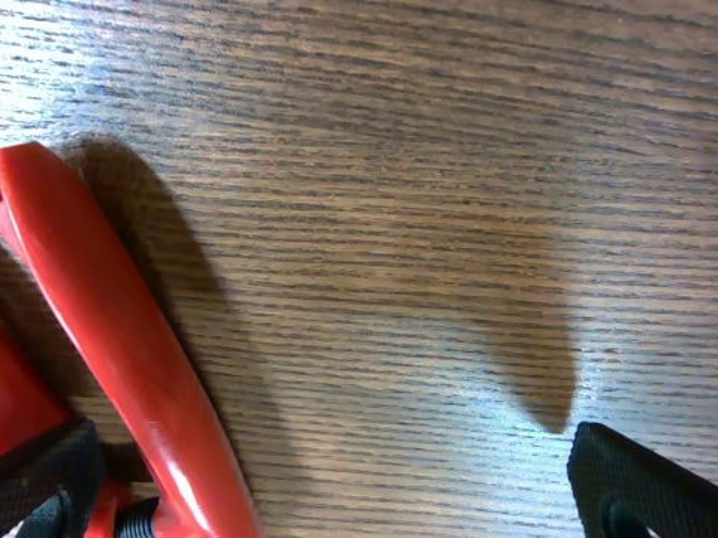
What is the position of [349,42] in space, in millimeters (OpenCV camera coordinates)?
(-2, -35, 75)

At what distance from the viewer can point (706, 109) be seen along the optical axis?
7.9 cm

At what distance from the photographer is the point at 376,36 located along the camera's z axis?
75mm

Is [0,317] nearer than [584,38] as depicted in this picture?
No

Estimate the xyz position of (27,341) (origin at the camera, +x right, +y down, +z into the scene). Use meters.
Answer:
(-0.069, 0.015, 0.098)

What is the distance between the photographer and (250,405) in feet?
0.339

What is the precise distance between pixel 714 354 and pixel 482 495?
0.185ft

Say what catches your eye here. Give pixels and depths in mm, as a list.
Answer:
- red handles (118,344): 77 mm

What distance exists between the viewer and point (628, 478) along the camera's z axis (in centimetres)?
7.8

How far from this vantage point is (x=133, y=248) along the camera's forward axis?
0.089 metres

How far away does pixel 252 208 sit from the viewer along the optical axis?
3.38 inches

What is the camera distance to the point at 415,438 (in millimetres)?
107

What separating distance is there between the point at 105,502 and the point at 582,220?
11.1 cm

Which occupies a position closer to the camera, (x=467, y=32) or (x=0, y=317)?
(x=467, y=32)

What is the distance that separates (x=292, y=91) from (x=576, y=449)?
0.276 ft

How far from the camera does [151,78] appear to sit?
77mm

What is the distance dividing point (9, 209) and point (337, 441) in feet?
0.251
